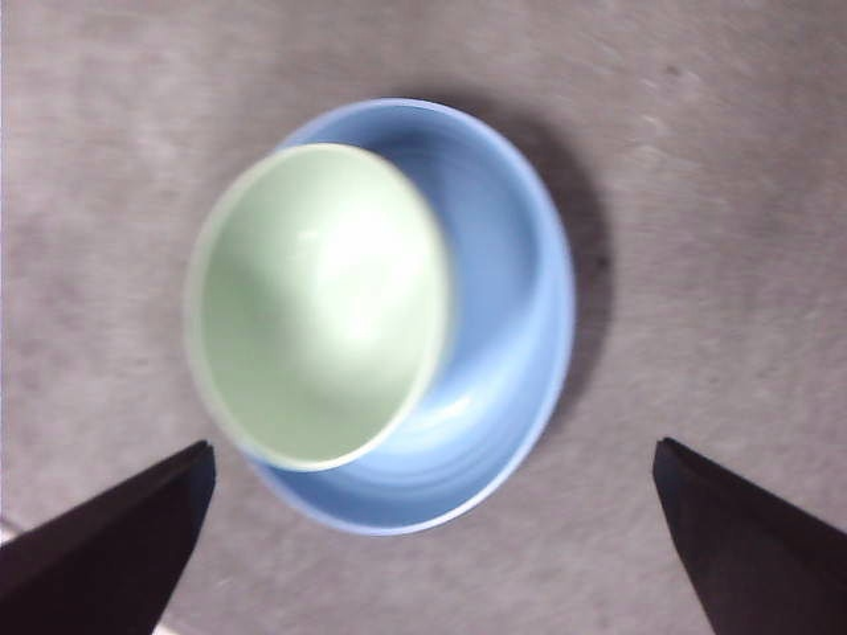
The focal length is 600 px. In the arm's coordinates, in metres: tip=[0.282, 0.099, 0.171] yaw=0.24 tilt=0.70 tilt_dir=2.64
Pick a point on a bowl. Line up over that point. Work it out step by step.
Bowl: pixel (319, 304)
Going straight down, the gripper lands at: (621, 413)
Offset right in the image ~ -0.149 m
Offset up in the image ~ 0.050 m
Image right, in the arm's axes = (cos(yaw), sin(yaw)) = (cos(0.24), sin(0.24)) = (0.971, 0.238)
Image up, in the arm's axes = (-sin(yaw), cos(yaw)) = (-0.238, 0.971)
Move = offset right * image right + offset up * image up = -0.149 * (0.971, 0.238) + 0.050 * (-0.238, 0.971) = (-0.157, 0.013) m
Target = tip + move = (0.282, 0.099) + (-0.157, 0.013) = (0.125, 0.112) m
Distance to move = sqrt((-0.157)**2 + 0.013**2) = 0.158 m
Lined up before moving (within 0.02 m)? 0.158 >= 0.02, so no
